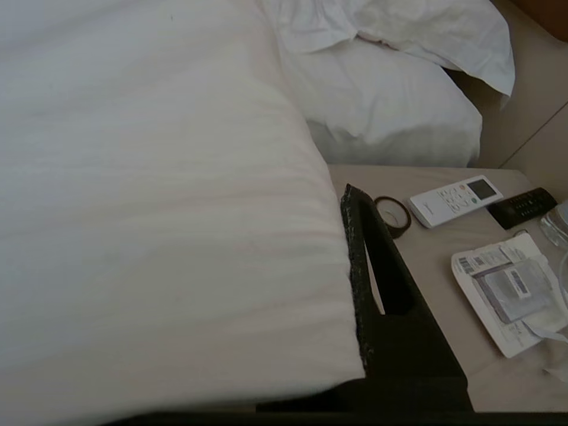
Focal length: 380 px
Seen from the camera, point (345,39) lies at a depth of 21 inches.
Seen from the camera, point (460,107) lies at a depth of 25 inches.
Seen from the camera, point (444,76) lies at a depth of 26 inches.
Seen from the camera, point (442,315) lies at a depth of 17 inches.
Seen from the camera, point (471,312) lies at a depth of 18 inches.
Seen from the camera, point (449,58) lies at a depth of 27 inches.
